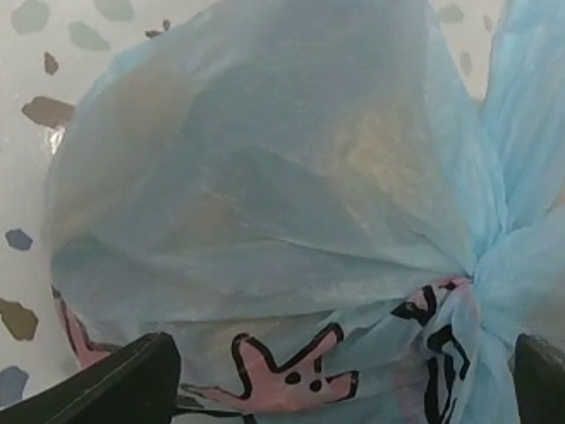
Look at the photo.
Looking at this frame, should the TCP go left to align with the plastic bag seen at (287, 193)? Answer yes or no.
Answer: yes
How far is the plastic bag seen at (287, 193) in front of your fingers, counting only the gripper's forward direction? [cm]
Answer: 6.0 cm along the approach axis.
